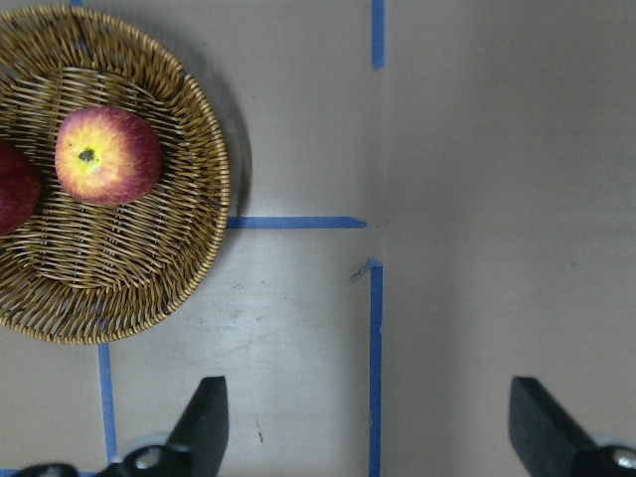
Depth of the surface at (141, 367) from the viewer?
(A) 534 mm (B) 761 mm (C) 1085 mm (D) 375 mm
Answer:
D
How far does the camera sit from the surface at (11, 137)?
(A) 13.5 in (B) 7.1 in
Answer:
A
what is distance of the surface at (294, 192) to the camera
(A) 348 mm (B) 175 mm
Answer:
A
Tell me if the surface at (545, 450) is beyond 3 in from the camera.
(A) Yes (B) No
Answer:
A
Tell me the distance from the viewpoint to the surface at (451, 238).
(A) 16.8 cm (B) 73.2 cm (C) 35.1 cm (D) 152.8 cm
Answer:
C
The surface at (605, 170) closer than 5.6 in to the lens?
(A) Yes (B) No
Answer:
B
